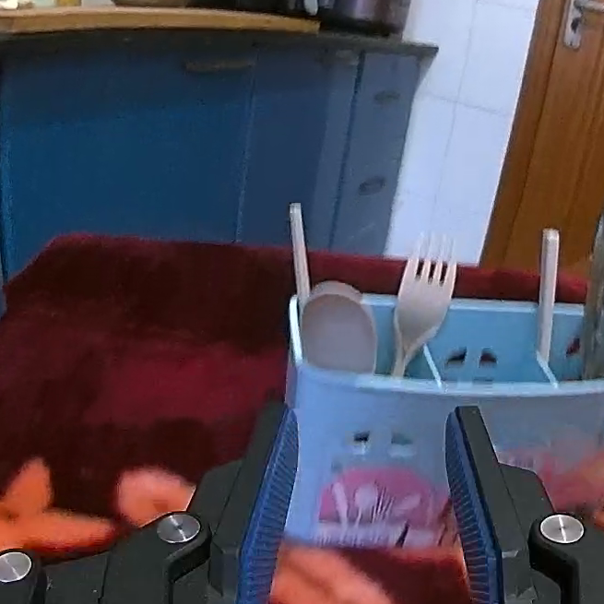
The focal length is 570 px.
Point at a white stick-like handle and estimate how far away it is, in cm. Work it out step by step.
Pixel: (550, 267)
Endpoints: (543, 360), (551, 229)
Span in the image = sqrt((551 - 543)**2 + (360 - 229)**2) = 131 px
Actual span ~ 6.7 cm
Depth = focal length * actual span / span in the image = 570 * 6.7 / 131 = 29.2 cm
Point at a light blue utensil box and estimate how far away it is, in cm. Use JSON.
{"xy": [371, 433], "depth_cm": 22.3}
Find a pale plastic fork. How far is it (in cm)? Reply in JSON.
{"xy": [427, 284], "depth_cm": 26.6}
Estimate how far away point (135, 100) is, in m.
0.663
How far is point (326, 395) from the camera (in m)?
0.213
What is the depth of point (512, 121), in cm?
149.6
